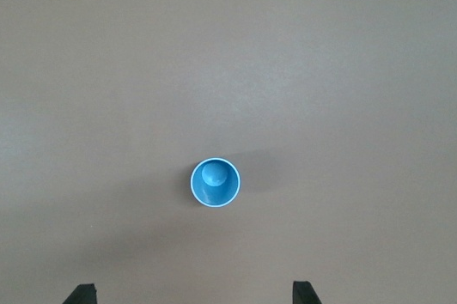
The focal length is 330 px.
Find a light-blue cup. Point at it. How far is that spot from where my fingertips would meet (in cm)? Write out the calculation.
Where the fingertips would meet: pixel (195, 288), depth: about 16.4 cm
Light-blue cup: pixel (216, 178), depth: about 62.6 cm
Forward = object depth - fingertip depth = 62.6 - 16.4 = 46.2 cm
Right of the fingertips: about 0.9 cm
Down from the fingertips: about -3.9 cm
Straight-line distance = sqrt(forward^2 + right^2 + down^2) = sqrt(46.2^2 + 0.9^2 + (-3.9)^2) = 46.4 cm
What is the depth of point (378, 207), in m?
0.632
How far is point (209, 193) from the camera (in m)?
0.615
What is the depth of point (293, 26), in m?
0.588
